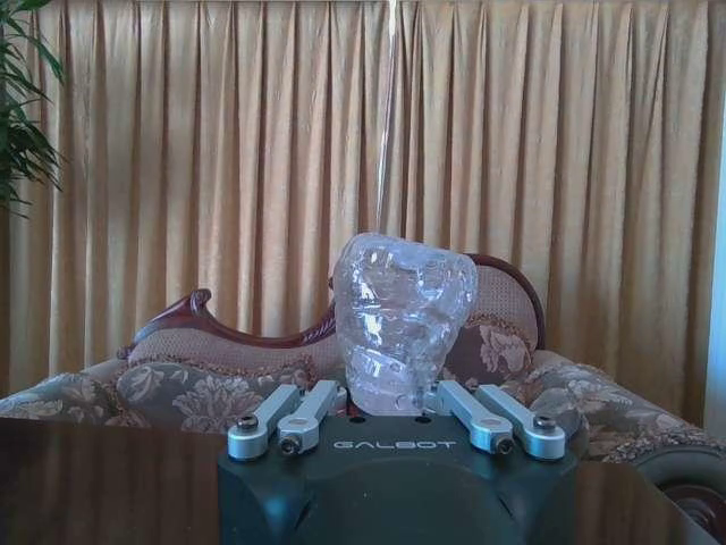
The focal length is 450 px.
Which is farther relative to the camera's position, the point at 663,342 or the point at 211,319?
the point at 663,342

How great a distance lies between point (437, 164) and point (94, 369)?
1785mm

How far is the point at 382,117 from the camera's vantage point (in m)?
2.26

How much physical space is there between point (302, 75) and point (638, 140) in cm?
173.9

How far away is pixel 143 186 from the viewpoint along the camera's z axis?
2371 mm

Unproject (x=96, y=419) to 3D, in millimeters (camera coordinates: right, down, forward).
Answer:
(-836, 461, 1407)

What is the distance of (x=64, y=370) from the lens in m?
2.38

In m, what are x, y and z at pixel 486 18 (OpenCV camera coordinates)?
(0.652, -1.312, 2.249)

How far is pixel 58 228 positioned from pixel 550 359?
251.2 cm

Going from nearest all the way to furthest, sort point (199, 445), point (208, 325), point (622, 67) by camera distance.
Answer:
point (199, 445), point (208, 325), point (622, 67)

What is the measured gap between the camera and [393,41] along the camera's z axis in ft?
7.37

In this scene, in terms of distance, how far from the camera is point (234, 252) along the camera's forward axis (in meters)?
2.37

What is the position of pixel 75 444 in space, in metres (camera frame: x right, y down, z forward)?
(-0.358, 0.214, 0.556)

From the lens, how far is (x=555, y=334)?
227.7 cm

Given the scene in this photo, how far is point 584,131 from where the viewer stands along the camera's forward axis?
221.9 centimetres

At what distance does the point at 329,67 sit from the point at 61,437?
214.0 centimetres

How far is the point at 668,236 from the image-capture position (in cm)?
221.9

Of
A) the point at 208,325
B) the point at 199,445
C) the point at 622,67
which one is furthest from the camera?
the point at 622,67

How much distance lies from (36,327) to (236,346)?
144.4 cm

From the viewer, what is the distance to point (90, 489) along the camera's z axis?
451mm

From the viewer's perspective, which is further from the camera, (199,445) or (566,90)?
(566,90)

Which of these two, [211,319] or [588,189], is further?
[588,189]

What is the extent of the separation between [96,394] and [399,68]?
77.72 inches
